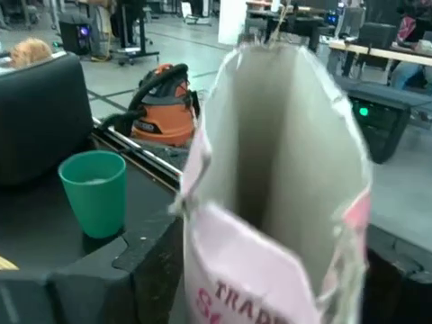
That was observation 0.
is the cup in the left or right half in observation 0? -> left
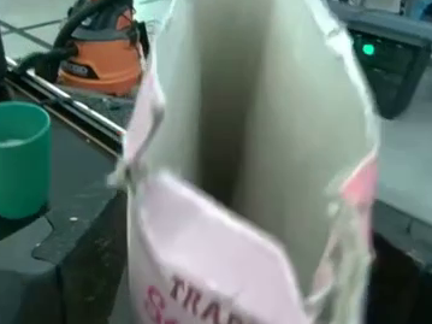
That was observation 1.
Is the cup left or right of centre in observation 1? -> left
